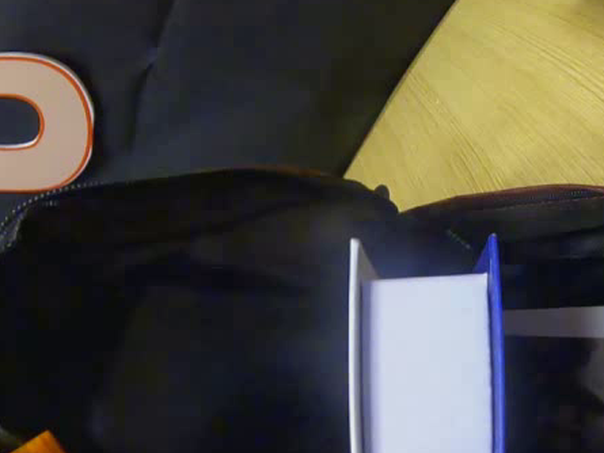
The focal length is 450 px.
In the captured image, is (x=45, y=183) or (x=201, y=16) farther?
(x=45, y=183)

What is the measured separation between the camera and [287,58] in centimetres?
48.3

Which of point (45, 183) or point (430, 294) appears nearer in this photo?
point (430, 294)

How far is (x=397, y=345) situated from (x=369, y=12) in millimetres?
476

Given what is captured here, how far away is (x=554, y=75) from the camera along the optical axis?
0.304 metres

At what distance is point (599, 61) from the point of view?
0.847 ft

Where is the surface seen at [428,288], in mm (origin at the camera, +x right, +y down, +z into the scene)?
(33, 18, 110)

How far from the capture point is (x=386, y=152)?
55.7 cm

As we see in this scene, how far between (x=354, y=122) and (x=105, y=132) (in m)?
0.337

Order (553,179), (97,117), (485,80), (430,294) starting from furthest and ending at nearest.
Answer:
(97,117) > (485,80) > (553,179) > (430,294)

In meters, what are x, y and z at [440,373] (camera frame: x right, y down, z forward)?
(0.034, 0.041, 0.099)

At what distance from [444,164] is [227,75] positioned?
27.7cm

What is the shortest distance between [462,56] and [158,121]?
369 mm

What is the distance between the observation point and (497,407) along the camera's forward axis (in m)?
0.089

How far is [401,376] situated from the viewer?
102 mm

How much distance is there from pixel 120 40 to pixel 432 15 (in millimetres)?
366

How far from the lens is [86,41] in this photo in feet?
1.302

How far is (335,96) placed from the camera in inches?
21.52

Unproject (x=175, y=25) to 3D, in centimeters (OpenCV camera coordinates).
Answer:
(-15.0, -24.9, 41.6)

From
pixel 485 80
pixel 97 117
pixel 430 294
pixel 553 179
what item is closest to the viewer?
pixel 430 294

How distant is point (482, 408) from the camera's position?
91 millimetres

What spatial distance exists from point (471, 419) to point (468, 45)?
46.2 cm
